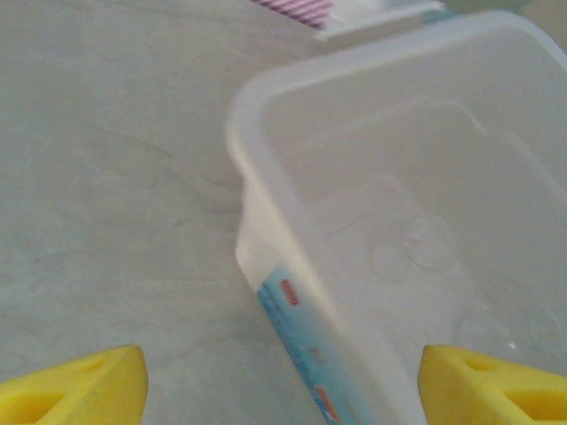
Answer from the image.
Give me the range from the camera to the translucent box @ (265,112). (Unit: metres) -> Its depth is about 0.182 metres.
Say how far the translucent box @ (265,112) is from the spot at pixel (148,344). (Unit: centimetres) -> Around 19.3 centimetres, point to point.
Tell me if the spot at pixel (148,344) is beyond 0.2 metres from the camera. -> Yes
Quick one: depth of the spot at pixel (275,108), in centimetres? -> I'd estimate 18.9 centimetres.
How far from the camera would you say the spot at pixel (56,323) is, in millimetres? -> Depth: 273 millimetres.
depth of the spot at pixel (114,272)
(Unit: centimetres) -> That's 29.7 centimetres.
